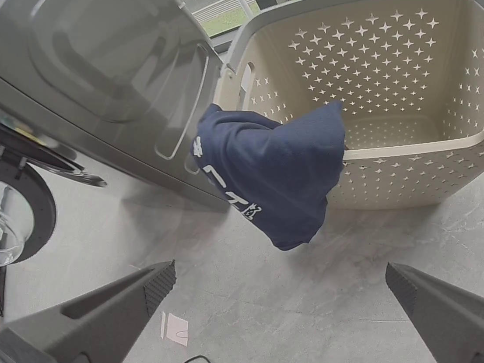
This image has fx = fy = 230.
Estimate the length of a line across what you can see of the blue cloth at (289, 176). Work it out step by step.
True size ≈ 14.1 cm
Opposite edges: (209, 178), (339, 175)
Apparent size = √((339 - 209)² + (178 - 175)²) = 130 px
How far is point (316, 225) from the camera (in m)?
0.37
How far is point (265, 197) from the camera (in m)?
0.26
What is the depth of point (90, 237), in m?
0.82
